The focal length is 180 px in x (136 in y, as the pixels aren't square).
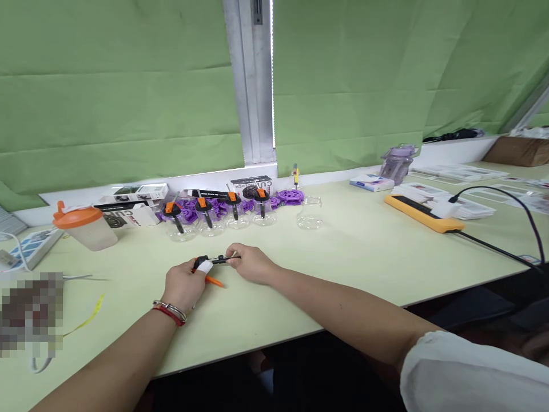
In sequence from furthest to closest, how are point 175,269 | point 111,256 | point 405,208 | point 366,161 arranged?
point 366,161 → point 405,208 → point 111,256 → point 175,269

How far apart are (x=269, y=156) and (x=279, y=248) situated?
512mm

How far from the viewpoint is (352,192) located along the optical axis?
771 mm

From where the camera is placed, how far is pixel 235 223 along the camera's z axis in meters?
0.540

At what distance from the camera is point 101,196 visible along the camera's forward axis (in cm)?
50.0

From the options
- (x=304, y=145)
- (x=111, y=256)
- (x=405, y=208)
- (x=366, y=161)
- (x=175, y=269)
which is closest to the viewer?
(x=175, y=269)

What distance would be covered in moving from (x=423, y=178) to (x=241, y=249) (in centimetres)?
97.4

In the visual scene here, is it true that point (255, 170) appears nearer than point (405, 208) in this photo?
No

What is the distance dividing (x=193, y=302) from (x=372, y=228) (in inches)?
18.93

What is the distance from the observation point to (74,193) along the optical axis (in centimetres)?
51.1

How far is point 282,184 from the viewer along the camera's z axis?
771 mm

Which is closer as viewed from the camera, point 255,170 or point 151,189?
point 151,189

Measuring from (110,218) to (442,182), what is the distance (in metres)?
1.249

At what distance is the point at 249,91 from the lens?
59.1 cm

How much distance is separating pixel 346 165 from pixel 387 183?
0.188m

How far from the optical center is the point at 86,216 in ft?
1.275

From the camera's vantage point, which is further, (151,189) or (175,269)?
(151,189)

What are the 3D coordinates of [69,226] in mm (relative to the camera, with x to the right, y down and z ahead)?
(-482, 64, 368)

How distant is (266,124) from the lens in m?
0.680

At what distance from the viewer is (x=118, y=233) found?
0.513 m

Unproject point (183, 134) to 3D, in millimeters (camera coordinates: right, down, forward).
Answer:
(-266, -278, 501)

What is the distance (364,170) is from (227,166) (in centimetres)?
62.7

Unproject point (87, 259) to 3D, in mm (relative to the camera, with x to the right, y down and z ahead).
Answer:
(-469, 179, 398)
